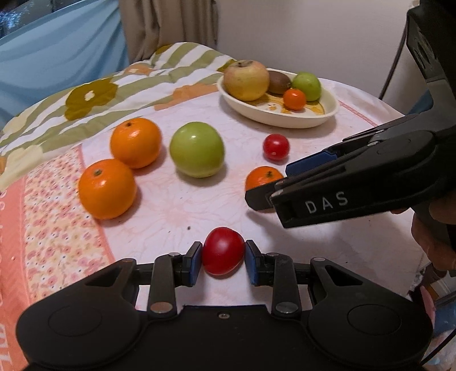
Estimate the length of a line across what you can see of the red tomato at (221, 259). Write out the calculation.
True size ≈ 3.5 cm
Opposite edges: (218, 277), (227, 227)
Size in pixels = √((227 - 218)² + (277 - 227)²) = 51 px
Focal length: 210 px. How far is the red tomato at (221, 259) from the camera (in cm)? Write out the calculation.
Depth = focal length · true size / size in pixels = 210 · 3.5 / 51 = 14.4 cm
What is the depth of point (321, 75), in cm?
84.4
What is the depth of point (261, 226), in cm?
18.1
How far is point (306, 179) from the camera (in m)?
0.10
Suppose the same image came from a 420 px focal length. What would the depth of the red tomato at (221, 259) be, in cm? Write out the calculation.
Depth = focal length · true size / size in pixels = 420 · 3.5 / 51 = 28.8 cm
